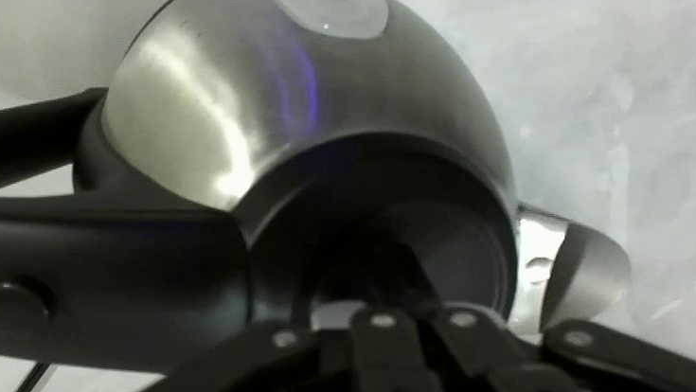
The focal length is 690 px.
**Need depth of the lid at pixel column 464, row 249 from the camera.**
about 176 mm

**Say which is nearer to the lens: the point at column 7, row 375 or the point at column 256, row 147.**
the point at column 256, row 147

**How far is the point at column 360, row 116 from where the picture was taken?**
about 168 mm

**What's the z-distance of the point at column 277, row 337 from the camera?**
about 118 mm

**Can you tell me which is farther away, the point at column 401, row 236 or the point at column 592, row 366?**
the point at column 401, row 236

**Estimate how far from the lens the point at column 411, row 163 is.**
about 165 mm

